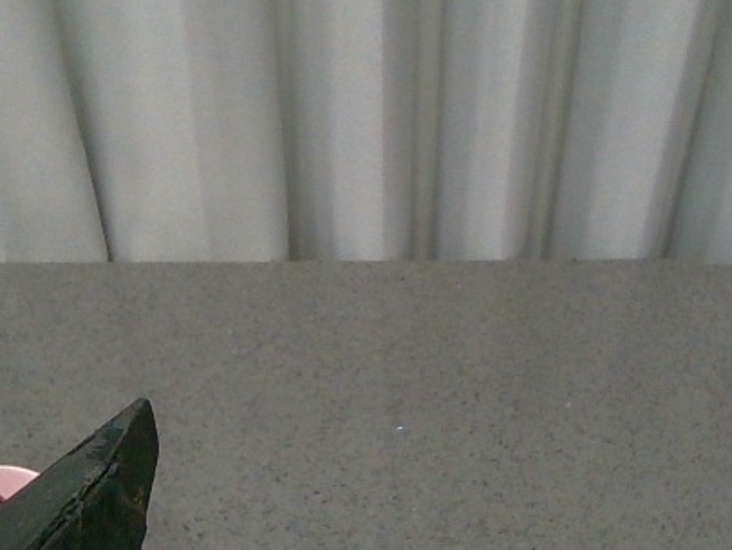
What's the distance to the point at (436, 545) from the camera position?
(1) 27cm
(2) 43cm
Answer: (2)
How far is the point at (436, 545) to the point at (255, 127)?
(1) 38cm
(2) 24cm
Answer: (1)
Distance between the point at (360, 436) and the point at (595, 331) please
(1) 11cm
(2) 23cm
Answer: (2)
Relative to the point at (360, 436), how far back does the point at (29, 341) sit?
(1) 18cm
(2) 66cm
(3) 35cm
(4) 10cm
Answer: (4)
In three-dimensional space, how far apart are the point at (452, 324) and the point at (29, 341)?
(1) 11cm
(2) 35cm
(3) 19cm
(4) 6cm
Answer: (2)
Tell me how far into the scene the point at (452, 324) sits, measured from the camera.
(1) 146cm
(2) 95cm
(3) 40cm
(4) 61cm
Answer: (4)
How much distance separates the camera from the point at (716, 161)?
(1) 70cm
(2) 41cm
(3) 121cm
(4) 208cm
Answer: (1)
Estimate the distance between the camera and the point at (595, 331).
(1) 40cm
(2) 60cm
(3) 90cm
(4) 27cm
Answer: (2)
